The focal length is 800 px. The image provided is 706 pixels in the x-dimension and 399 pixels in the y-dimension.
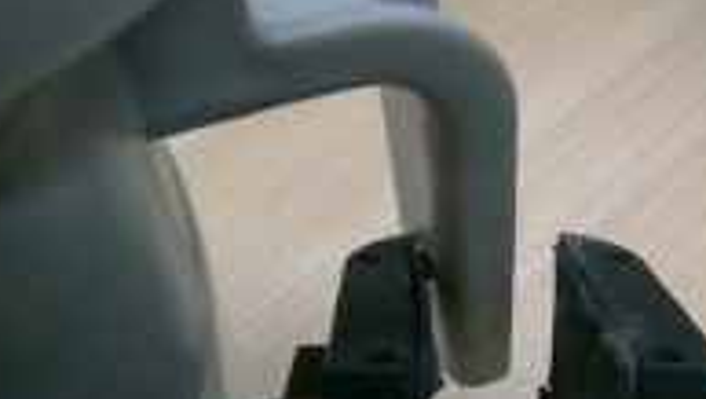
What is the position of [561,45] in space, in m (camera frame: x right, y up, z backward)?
(0.054, 0.040, -0.205)

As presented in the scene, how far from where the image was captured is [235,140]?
188mm

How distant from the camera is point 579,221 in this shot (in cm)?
16.6

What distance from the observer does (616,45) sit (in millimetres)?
203

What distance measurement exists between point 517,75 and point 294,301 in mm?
84

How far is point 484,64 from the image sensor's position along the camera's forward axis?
0.08m

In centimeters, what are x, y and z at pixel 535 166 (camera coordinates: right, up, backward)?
(4.1, 0.7, -17.7)

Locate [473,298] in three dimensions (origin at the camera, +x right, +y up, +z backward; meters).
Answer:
(0.015, -0.013, -0.099)

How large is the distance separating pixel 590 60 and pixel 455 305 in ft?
0.40

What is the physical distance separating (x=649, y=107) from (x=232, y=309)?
0.357 feet

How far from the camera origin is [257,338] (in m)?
0.15

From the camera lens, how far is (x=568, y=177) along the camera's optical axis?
174 millimetres

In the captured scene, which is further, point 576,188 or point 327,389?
point 576,188

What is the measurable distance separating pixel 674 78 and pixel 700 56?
1.2cm

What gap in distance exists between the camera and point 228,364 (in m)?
0.15

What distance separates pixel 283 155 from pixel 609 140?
0.07 m

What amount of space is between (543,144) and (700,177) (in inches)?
1.41

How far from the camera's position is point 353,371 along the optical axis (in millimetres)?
74

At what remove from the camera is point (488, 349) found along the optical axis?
0.11 meters

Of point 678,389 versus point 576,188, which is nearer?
point 678,389
